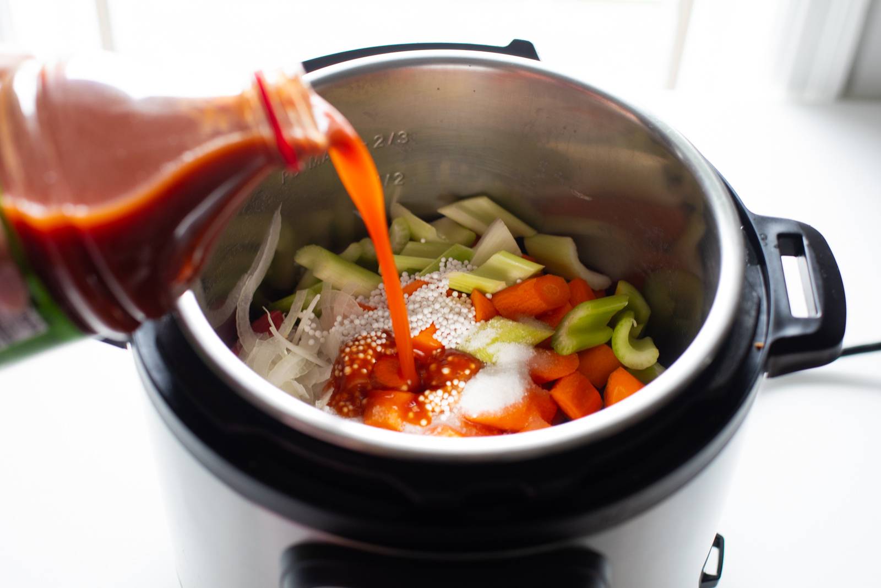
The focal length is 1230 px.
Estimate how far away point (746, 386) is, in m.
0.416
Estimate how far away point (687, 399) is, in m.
0.409
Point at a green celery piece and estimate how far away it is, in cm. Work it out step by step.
Location: (484, 216)
Edge pixels: (441, 206), (535, 229)
Apparent size = sqrt((535 - 441)**2 + (229 - 206)**2) = 97 px
Real size ~ 4.5 cm
Depth = focal length * real size / apparent size = 1230 * 4.5 / 97 = 57.1 cm
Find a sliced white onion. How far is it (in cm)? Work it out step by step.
Location: (255, 282)
Edge pixels: (242, 348), (279, 206)
Apparent size = sqrt((279 - 242)**2 + (348 - 206)**2) = 147 px
Real size ~ 6.4 cm
Depth = focal length * real size / apparent size = 1230 * 6.4 / 147 = 53.6 cm
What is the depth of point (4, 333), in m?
0.368
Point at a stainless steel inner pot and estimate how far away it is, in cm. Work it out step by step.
Location: (533, 179)
Edge pixels: (224, 232), (735, 214)
Apparent size = sqrt((735 - 224)**2 + (232 - 214)**2) = 511 px
Real size ~ 21.9 cm
Depth = focal length * real size / apparent size = 1230 * 21.9 / 511 = 52.7 cm
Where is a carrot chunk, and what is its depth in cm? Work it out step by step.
Location: (507, 415)
Edge pixels: (471, 421), (537, 409)
Apparent size = sqrt((537 - 471)**2 + (421 - 409)**2) = 67 px
Real size ~ 2.6 cm
Depth = focal length * real size / apparent size = 1230 * 2.6 / 67 = 47.7 cm
